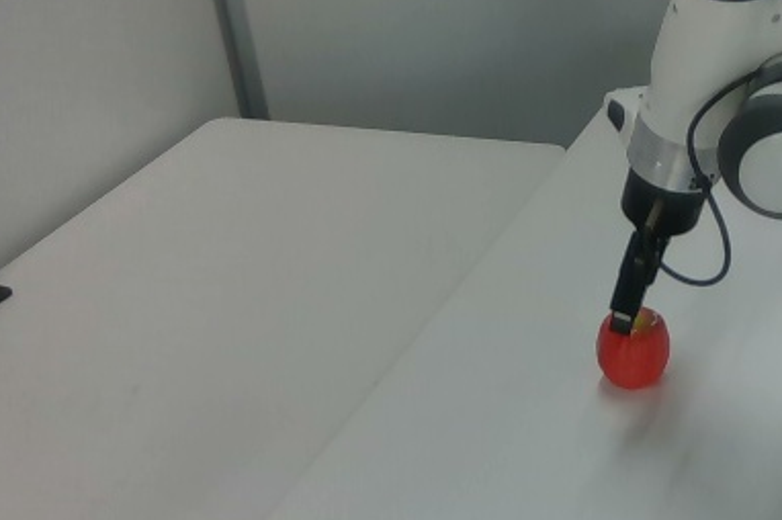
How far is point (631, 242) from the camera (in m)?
1.165
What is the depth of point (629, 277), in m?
1.140
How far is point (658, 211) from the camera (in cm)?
111.5
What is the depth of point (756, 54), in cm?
100.0
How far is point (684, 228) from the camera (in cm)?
113.4
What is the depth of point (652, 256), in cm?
114.7
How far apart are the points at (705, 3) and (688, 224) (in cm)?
21.8
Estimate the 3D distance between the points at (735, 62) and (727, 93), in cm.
2.8
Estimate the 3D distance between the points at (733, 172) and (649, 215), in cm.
16.1
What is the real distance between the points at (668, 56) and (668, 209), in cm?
14.7
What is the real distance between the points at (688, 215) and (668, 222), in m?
0.020
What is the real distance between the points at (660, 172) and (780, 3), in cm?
17.2
